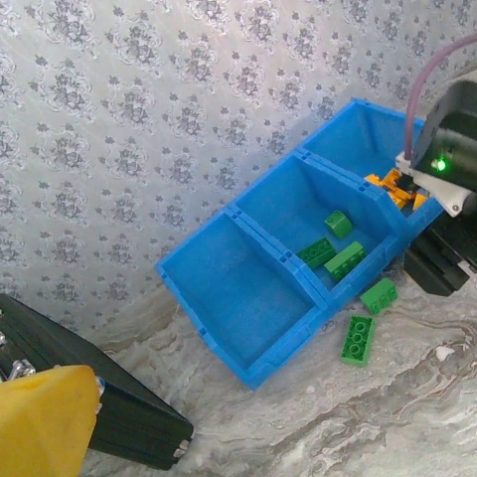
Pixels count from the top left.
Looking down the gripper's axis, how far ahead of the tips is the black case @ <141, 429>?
0.239 metres.
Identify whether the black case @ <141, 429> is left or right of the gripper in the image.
Left.
